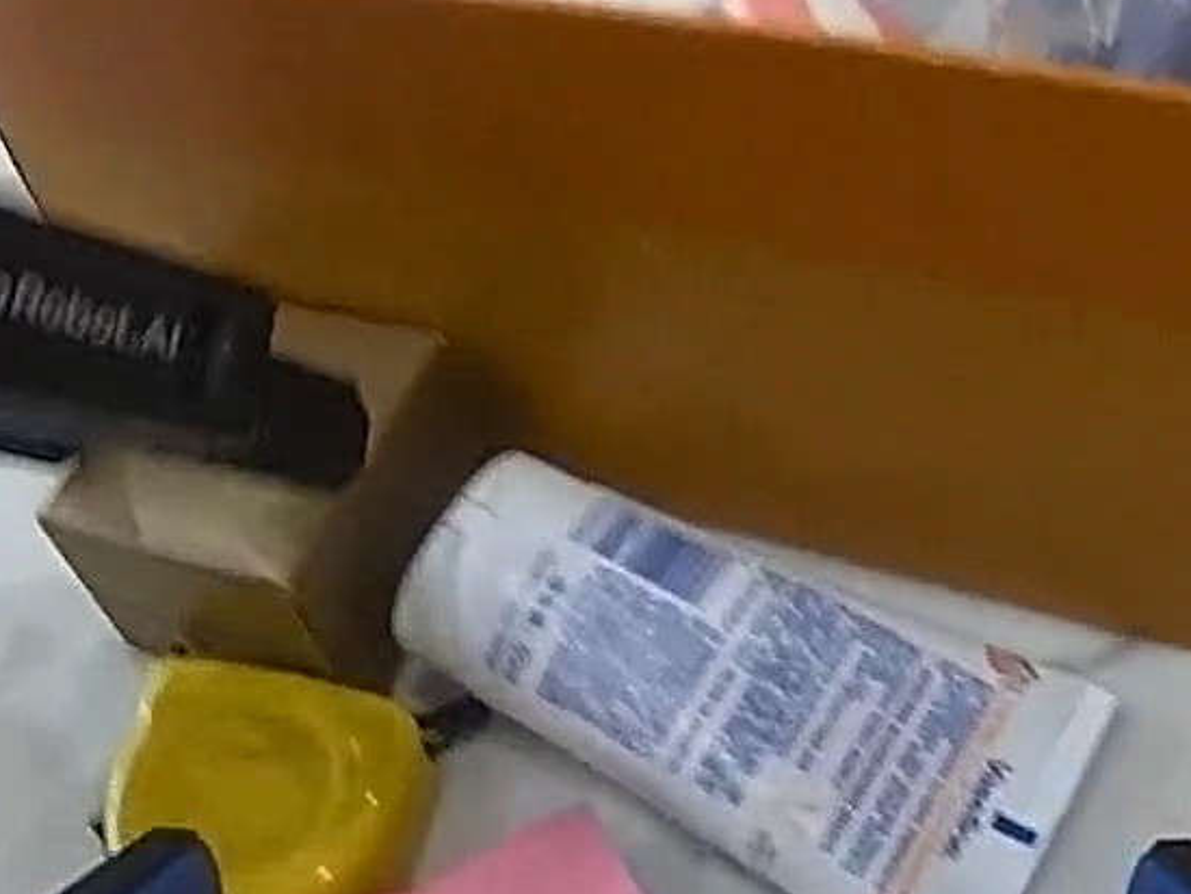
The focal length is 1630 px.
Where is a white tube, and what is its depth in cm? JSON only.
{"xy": [752, 704], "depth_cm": 24.7}
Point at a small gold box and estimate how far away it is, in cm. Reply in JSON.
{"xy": [189, 550], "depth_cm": 25.2}
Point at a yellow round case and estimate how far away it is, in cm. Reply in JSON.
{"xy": [260, 780], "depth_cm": 24.9}
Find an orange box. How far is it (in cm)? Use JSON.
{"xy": [923, 293], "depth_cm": 21.8}
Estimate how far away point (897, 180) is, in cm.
20.4
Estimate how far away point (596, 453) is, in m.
0.284
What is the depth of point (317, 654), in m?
0.256
